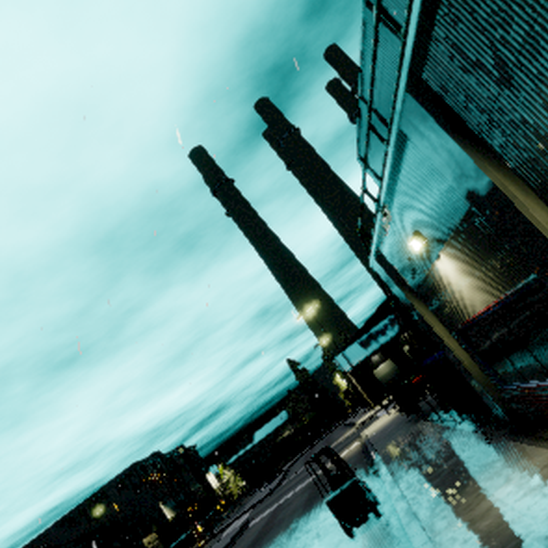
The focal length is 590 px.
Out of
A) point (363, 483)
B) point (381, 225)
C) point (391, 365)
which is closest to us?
point (381, 225)

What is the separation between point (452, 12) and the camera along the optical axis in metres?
5.28

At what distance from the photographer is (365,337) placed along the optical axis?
79195 millimetres

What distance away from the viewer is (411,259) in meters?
12.3

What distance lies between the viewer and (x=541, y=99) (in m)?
5.04

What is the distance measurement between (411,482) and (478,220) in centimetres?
1017

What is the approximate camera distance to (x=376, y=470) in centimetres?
2421

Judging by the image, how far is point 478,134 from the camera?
6376mm

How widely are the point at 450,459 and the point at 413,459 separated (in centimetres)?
406

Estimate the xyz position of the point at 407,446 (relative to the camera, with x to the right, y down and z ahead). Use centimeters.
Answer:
(496, 644, 2259)

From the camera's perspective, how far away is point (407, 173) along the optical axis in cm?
910

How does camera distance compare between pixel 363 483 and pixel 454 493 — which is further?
pixel 363 483

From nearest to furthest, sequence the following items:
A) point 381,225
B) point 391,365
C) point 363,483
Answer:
1. point 381,225
2. point 363,483
3. point 391,365

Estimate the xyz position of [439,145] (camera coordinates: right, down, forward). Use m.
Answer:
(1.88, -1.47, 6.86)

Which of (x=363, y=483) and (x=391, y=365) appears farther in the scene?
(x=391, y=365)

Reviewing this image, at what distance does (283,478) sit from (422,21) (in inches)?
3029

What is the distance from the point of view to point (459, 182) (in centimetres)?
706

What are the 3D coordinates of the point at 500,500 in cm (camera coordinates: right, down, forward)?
(357, 358, 965)

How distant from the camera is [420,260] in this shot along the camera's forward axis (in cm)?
1181

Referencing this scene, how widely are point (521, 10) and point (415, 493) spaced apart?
12.3 meters

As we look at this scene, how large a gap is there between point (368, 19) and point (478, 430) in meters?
17.5

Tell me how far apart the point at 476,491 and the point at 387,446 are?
16.6m
